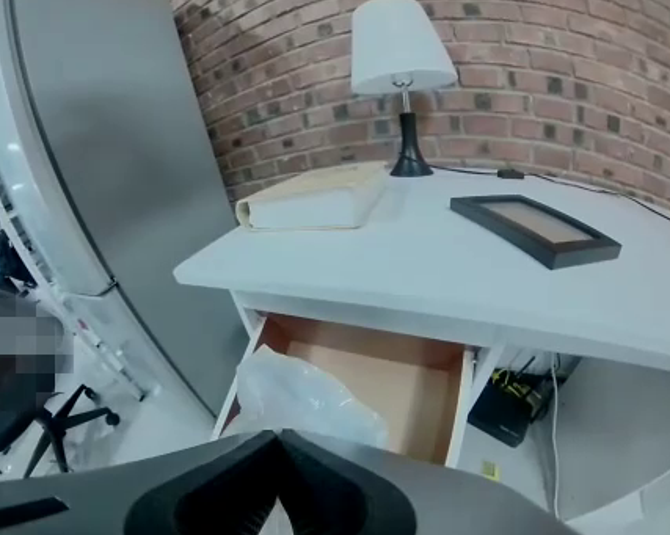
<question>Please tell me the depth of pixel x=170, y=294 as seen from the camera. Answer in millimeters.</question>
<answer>Around 558 mm.</answer>
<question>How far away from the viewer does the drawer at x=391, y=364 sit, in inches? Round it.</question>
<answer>Around 14 in.</answer>
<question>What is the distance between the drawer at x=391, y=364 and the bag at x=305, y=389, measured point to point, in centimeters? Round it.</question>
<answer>Around 28 cm.</answer>
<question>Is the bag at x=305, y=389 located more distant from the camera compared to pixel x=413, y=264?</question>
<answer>No.</answer>
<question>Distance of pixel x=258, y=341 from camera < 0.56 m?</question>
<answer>Yes.</answer>
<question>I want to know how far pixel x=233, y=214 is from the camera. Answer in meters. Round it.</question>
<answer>Around 0.82 m.</answer>
